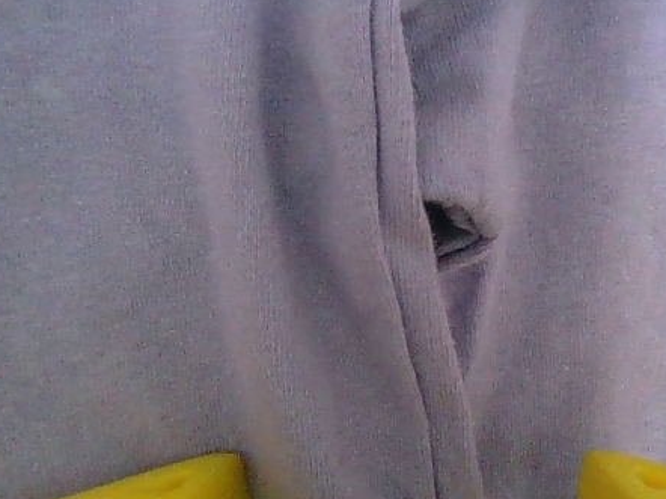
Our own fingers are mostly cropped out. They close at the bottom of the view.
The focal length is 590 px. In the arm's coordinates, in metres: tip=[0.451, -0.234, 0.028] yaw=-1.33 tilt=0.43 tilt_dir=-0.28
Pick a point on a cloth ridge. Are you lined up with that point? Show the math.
Cloth ridge: at (415, 320)
Going straight down, the gripper lands at: (404, 471)
Offset right in the image: about 0.002 m
Offset up in the image: about 0.025 m
Image right, in the arm's axes = (cos(yaw), sin(yaw)) = (cos(-1.33), sin(-1.33)) = (0.238, -0.971)
Image up, in the arm's axes = (-sin(yaw), cos(yaw)) = (0.971, 0.238)
Move = offset right * image right + offset up * image up = 0.002 * (0.238, -0.971) + 0.025 * (0.971, 0.238) = (0.025, 0.004) m
Target = tip + move = (0.451, -0.234) + (0.025, 0.004) = (0.476, -0.230) m
Length of the move = sqrt(0.025^2 + 0.004^2) = 0.025 m
Lined up (within 0.02 m)? 0.025 >= 0.02, so no
